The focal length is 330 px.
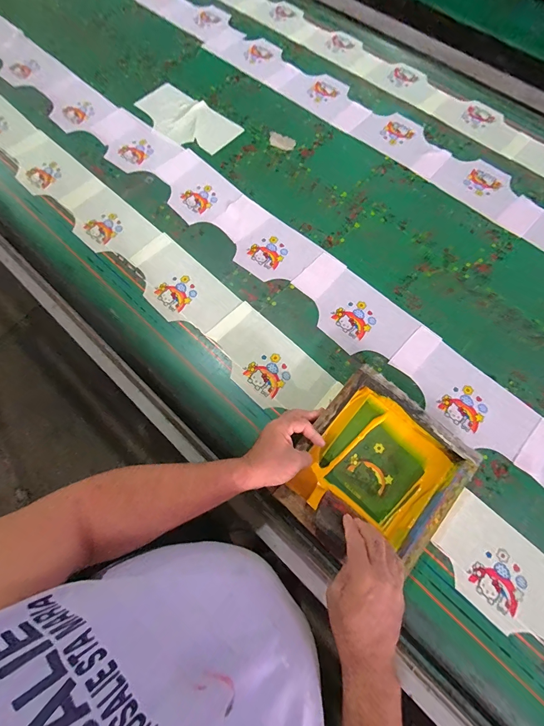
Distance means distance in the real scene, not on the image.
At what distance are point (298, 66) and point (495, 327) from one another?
92.2 cm

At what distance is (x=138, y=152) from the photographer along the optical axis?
33.27 inches

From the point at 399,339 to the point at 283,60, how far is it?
908 millimetres

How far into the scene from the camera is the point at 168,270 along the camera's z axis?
2.369ft

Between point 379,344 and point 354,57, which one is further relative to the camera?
point 354,57

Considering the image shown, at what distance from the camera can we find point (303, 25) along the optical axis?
1.009 meters

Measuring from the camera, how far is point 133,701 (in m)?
0.221

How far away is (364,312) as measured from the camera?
68.8 cm

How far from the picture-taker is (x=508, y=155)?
834 mm

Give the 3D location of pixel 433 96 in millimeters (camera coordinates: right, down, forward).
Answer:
(439, -727, 908)

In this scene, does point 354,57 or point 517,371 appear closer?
point 517,371

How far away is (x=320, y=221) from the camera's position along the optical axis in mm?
770

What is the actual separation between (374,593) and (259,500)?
0.227m

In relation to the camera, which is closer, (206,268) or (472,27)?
(206,268)

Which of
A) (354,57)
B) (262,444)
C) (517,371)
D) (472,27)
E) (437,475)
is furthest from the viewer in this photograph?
(472,27)

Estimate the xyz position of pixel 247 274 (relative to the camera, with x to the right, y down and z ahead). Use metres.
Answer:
(-0.054, -0.191, 0.720)

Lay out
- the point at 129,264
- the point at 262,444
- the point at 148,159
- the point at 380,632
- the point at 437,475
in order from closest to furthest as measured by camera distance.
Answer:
the point at 380,632
the point at 262,444
the point at 437,475
the point at 129,264
the point at 148,159

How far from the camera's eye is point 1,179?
775 millimetres

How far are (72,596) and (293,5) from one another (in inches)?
60.48

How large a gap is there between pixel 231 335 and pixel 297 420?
0.774ft

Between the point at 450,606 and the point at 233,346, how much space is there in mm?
551

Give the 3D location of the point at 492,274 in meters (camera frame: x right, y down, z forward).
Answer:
(0.480, -0.193, 0.724)

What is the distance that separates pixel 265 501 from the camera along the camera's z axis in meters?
0.562
